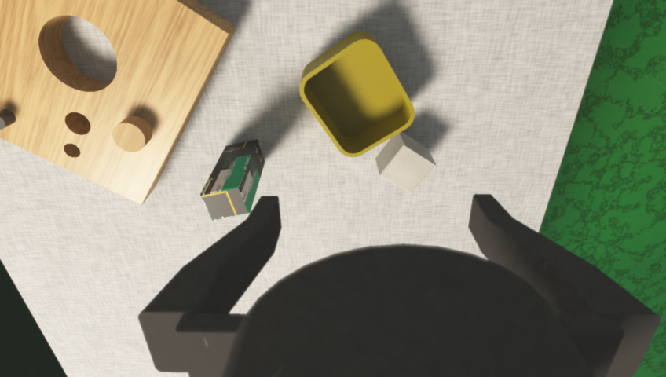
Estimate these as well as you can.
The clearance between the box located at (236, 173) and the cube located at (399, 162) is 4 inches.
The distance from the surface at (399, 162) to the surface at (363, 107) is 2 inches.
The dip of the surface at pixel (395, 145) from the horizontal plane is 90°.
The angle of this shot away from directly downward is 30°.
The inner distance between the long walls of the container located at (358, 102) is 2 inches.
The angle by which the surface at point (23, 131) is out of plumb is 90°.
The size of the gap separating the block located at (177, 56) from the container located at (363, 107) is 2 inches.
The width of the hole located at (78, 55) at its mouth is 2 inches.
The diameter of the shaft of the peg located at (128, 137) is 1 inch.
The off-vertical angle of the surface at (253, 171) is 0°.
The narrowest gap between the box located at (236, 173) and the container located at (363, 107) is 2 inches.
